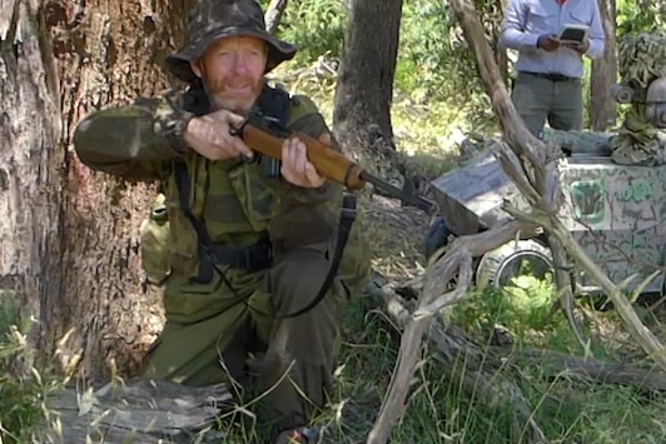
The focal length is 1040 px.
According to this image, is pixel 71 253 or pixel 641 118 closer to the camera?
pixel 71 253

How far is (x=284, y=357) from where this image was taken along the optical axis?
3.30m

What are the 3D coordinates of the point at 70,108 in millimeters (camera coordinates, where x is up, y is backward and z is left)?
(389, -3589, 888)

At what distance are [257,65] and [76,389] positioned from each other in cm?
118

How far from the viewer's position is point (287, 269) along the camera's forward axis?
10.7 ft

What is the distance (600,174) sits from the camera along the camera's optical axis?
16.6ft

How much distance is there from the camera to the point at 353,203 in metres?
3.30

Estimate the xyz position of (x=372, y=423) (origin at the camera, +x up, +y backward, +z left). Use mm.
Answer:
(-679, -3537, -135)

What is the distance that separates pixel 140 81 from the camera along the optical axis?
12.1 ft

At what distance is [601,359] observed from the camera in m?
3.98

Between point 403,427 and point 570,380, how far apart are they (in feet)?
2.38

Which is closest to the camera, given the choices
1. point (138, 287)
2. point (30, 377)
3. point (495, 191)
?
point (30, 377)

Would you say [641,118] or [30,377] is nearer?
[30,377]

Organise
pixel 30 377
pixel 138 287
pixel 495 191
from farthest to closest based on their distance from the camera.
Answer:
pixel 495 191 → pixel 138 287 → pixel 30 377

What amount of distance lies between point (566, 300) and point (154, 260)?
1426mm

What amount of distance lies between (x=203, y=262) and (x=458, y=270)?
0.87 meters

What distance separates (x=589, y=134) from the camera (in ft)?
18.3

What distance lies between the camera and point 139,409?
10.7 ft

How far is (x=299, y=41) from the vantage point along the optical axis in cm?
1472

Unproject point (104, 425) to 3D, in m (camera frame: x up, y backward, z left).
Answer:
(-0.60, -3.17, 0.67)

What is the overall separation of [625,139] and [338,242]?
8.19ft

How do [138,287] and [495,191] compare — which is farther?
[495,191]

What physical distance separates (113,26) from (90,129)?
0.47 meters
